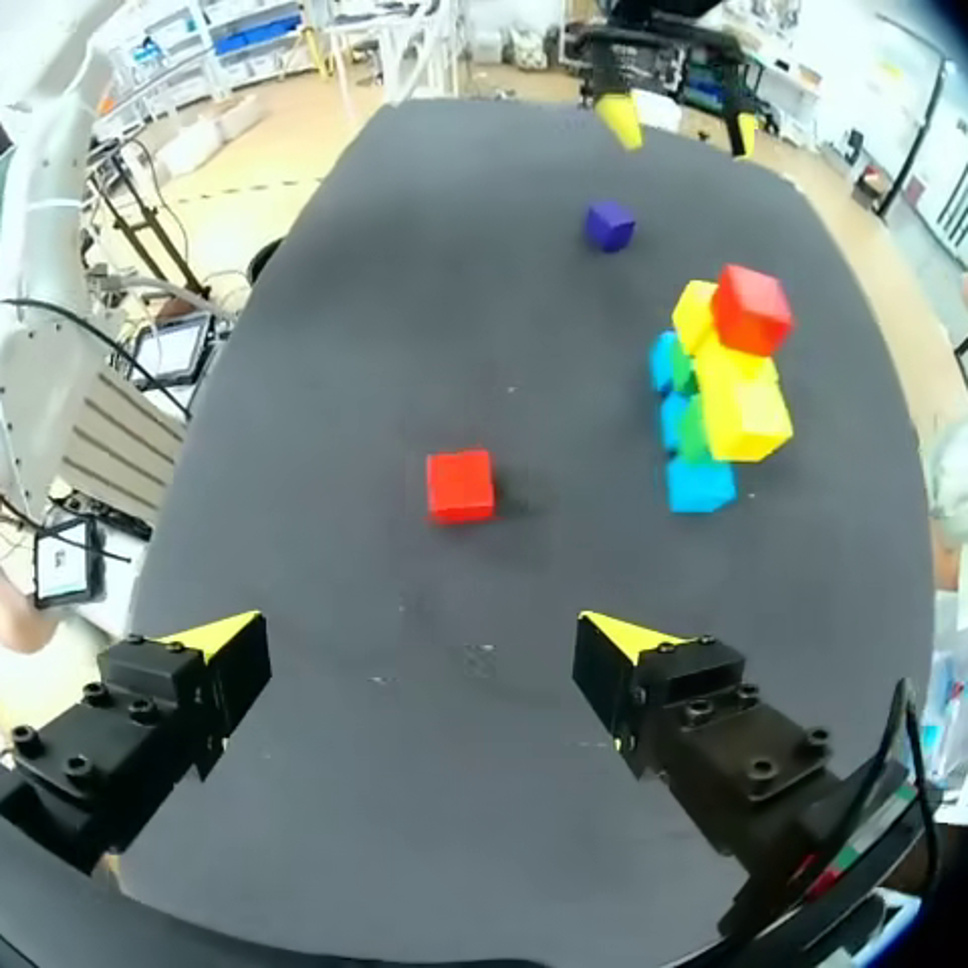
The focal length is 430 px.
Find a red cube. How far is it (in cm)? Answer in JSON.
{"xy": [460, 489], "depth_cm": 20.7}
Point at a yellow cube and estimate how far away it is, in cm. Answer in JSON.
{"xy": [694, 321], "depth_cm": 18.2}
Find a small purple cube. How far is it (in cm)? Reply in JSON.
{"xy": [610, 222], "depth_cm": 28.3}
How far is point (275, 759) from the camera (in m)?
0.188
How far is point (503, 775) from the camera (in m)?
0.178
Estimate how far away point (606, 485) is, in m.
0.232
